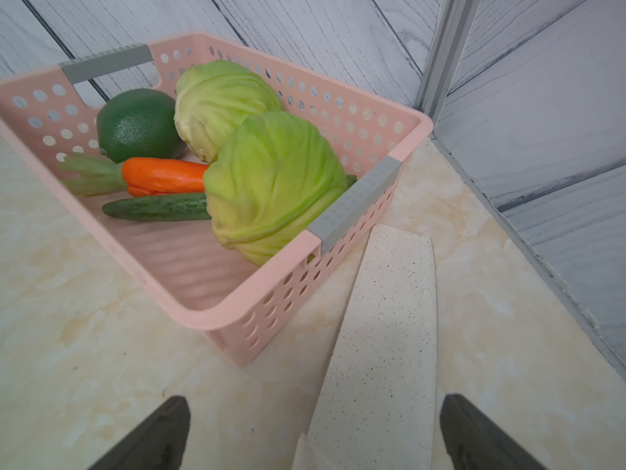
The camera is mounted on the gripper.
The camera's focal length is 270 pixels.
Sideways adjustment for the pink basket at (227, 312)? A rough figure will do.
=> 3 cm left.
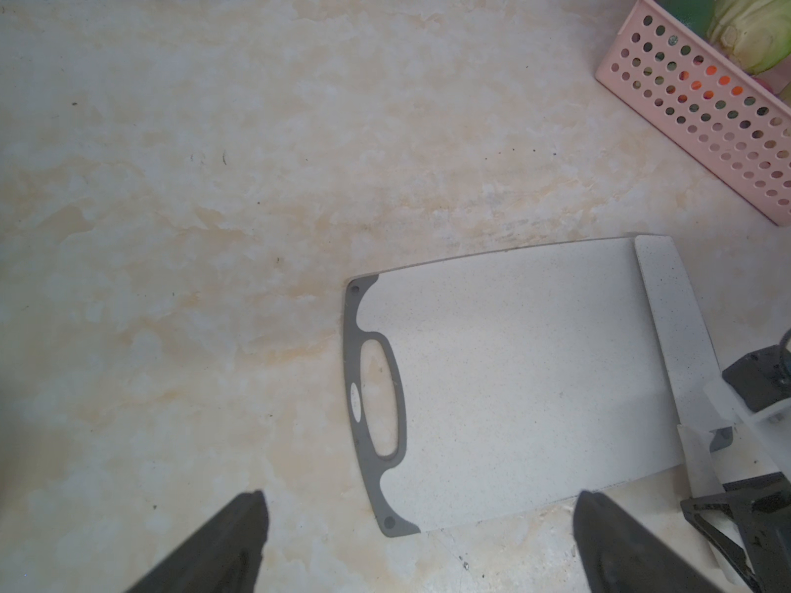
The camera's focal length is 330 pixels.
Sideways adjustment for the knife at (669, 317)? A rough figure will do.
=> 25 cm right.
